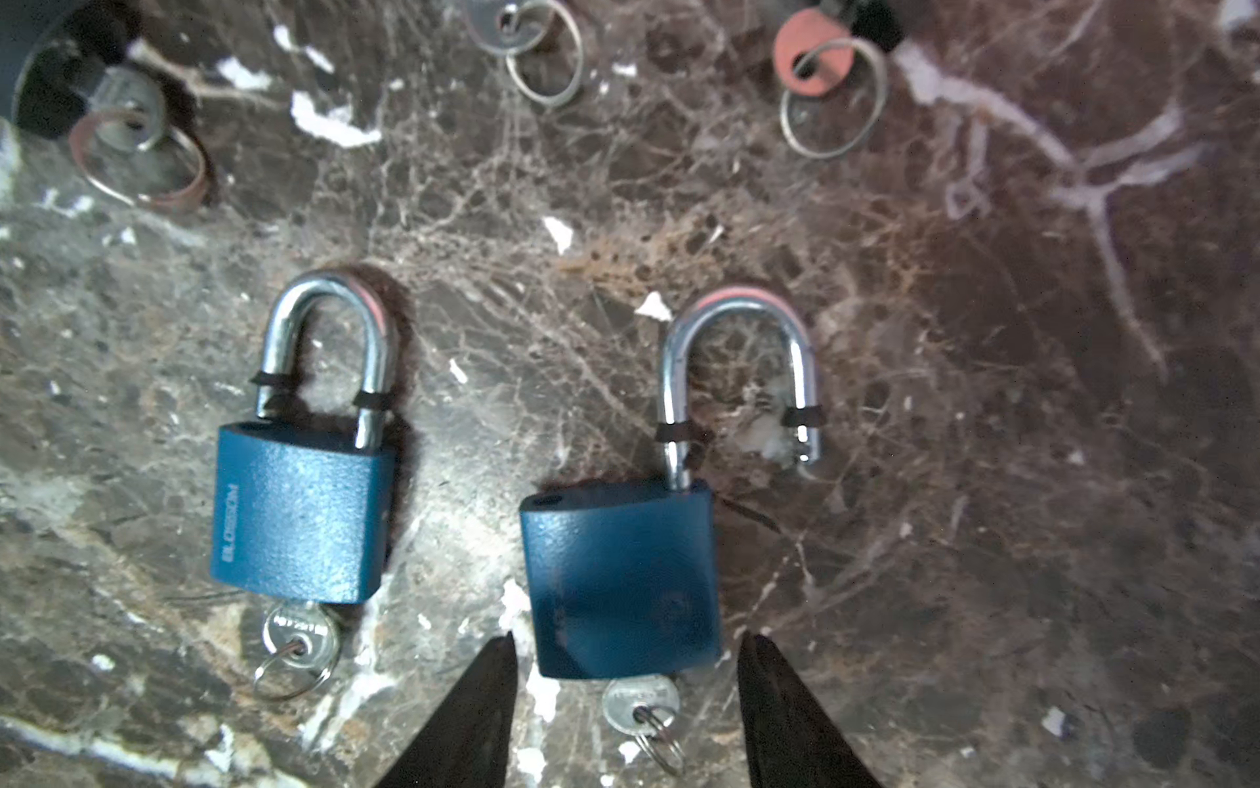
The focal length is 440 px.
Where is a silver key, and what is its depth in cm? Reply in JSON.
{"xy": [501, 34], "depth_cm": 9.7}
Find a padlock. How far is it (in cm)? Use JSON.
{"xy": [304, 485], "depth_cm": 10.0}
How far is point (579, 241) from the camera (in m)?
0.106
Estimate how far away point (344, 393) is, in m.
0.111
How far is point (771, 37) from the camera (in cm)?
10.0
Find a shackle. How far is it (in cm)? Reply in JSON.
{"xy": [728, 299], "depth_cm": 10.1}
